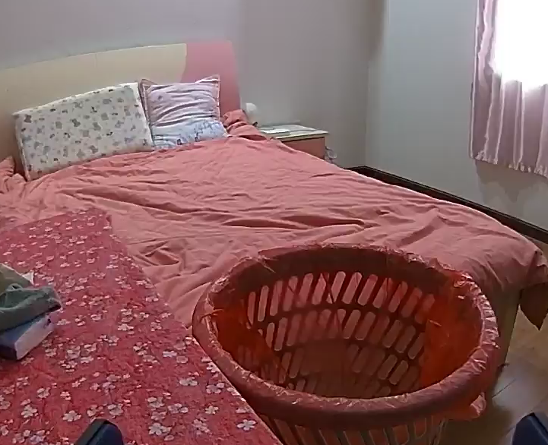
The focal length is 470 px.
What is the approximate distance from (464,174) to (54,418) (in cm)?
282.9

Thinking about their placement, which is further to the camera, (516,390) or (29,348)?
(516,390)

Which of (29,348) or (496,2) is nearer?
(29,348)

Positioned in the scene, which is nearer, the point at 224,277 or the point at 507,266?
the point at 224,277

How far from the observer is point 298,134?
272.8 cm

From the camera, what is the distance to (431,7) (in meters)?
2.690

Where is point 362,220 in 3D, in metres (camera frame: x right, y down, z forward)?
(0.248, -0.007, 1.305)

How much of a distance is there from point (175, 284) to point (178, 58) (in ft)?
6.094

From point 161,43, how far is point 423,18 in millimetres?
1636

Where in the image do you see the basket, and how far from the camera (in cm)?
(349, 341), 54.8 cm

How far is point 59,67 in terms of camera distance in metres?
2.130

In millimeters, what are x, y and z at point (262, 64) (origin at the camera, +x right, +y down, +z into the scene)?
(-85, -989, 2816)

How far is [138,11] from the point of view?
7.631 ft

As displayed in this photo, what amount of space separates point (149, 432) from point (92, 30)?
96.60 inches

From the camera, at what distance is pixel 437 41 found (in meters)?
2.715

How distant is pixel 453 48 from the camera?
2625 millimetres

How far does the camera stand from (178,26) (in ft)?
8.114

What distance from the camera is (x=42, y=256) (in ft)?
1.704

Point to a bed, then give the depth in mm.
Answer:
[261, 219], 1329 mm
